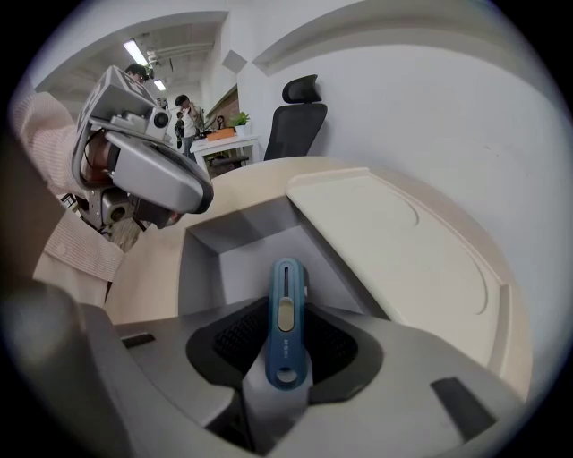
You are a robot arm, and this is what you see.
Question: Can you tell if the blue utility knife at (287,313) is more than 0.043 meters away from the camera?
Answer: Yes.

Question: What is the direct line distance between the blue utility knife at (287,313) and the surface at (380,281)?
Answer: 0.074 meters.

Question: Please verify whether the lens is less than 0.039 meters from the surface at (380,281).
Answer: No.

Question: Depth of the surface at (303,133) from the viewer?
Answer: 0.763 meters.

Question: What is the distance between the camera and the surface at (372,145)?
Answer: 0.556 meters.

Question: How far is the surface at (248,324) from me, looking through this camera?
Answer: 0.077 meters.

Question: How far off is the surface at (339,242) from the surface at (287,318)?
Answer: 0.075 meters.

